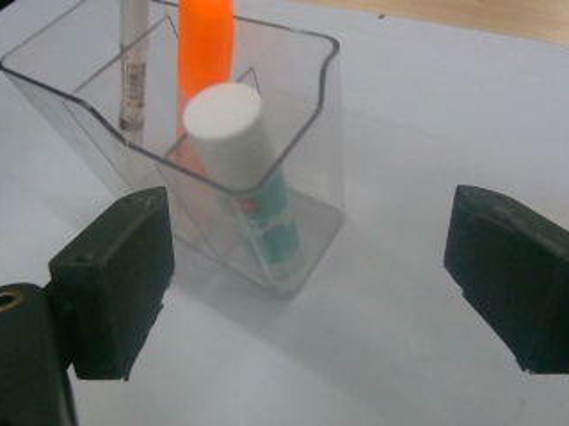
In this photo, of the surface at (x=166, y=252) and the surface at (x=248, y=315), the more distant one is the surface at (x=248, y=315).
In this photo, of the surface at (x=486, y=203) and the surface at (x=374, y=169), the more distant one is the surface at (x=374, y=169).
In this photo, of the surface at (x=128, y=185) and the surface at (x=139, y=228), the more distant one is the surface at (x=128, y=185).
The depth of the surface at (x=109, y=331) is 7 cm.
The distance separating the surface at (x=248, y=315) and the surface at (x=166, y=252) is roughly 10 cm.
